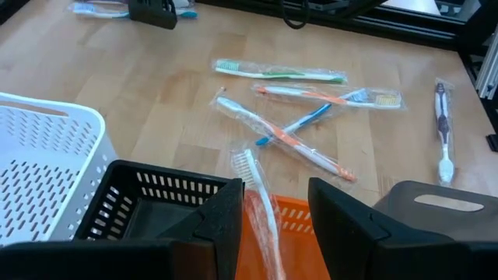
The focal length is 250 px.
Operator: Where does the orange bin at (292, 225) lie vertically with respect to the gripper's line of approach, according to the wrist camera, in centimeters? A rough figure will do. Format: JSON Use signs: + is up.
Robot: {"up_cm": -10}
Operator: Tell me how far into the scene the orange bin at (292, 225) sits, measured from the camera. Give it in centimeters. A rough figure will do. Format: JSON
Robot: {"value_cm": 24}
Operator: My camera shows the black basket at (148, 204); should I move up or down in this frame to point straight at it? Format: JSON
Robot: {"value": "down"}
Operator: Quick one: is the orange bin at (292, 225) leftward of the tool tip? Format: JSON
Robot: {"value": false}
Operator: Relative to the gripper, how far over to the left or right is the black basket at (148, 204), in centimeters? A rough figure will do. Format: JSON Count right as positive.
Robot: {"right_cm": -11}
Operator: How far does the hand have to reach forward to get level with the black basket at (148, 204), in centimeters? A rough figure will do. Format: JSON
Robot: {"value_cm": 11}
